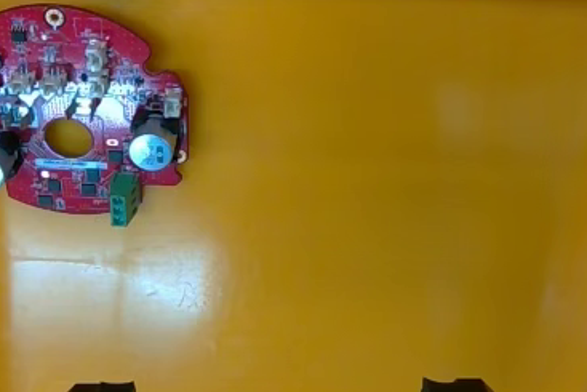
If your backpack had only a little room left, which would be easier to squeeze in: the circuit board located at 18,76 or the silver capacitor located at 151,146?
=> The silver capacitor.
Which would you need a smaller bag to carry, the silver capacitor located at 151,146 or the circuit board located at 18,76?
=> The silver capacitor.
On which side should I place a label so it sits over the circuit board located at 18,76, left or right?
=> Left.
Is more or less of the silver capacitor located at 151,146 found on the photo's right half than on its left half?
=> Less.
Does hugging the left side of the frame give less or more clearance from the silver capacitor located at 151,146 than hugging the right side?
=> Less.
